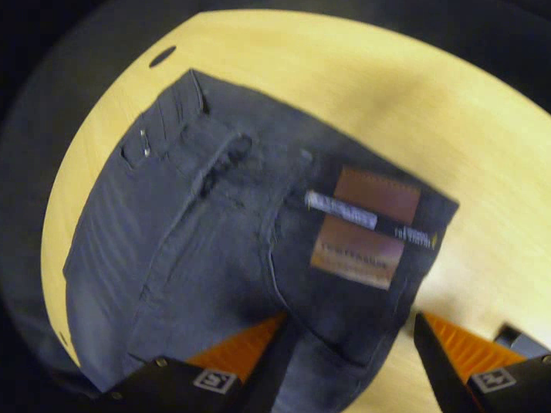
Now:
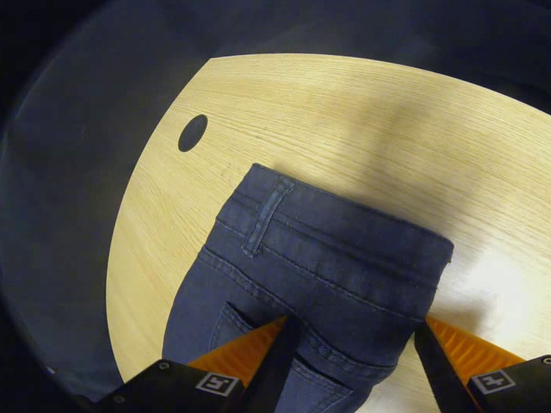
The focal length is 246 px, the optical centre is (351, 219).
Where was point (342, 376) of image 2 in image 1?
[175, 190]
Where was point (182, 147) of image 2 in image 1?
[151, 67]
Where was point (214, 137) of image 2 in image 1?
[174, 59]
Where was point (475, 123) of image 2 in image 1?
[332, 41]
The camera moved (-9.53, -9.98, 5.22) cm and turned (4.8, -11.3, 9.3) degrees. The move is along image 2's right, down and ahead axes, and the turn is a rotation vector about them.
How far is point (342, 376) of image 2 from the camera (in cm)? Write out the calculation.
Match in image 1: (175, 190)
Lens distortion: too large to triangulate
Depth ~ 12.1 cm
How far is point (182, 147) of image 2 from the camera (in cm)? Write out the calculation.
Match in image 1: (151, 67)
Lens distortion: too large to triangulate
Depth ~ 24.1 cm
